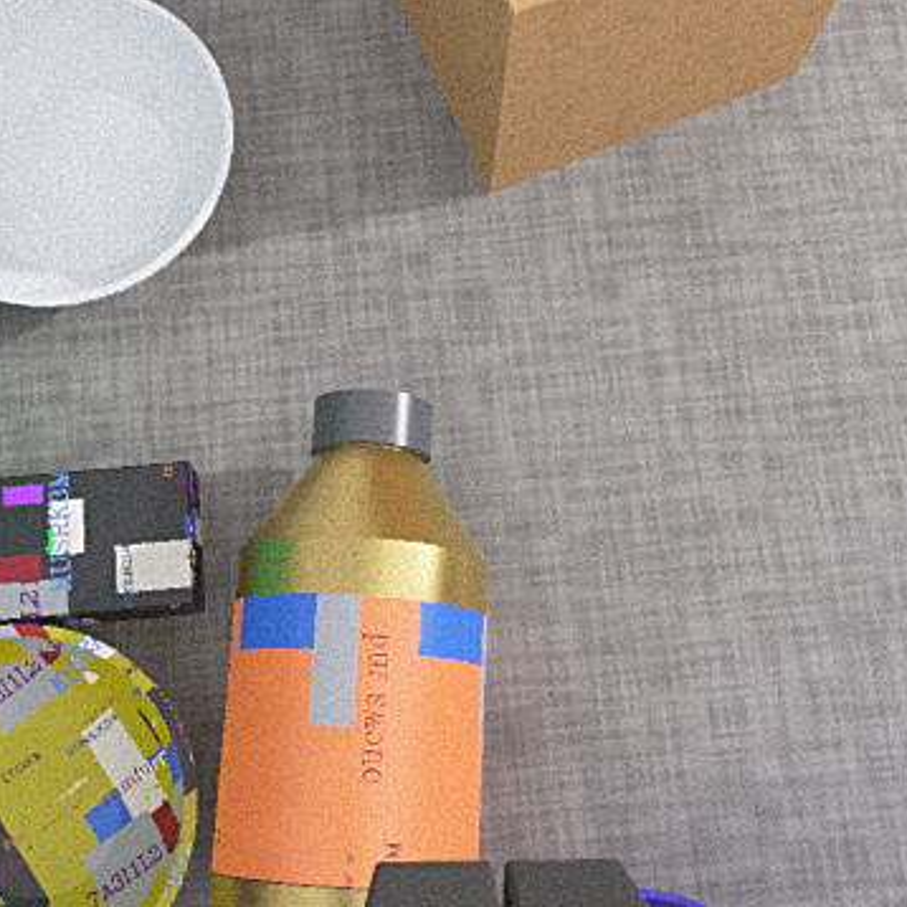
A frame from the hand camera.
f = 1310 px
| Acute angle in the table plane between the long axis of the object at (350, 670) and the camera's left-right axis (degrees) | 87° |
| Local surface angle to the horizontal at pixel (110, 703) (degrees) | 37° |
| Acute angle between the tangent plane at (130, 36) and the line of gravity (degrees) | 34° |
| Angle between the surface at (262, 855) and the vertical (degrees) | 56° |
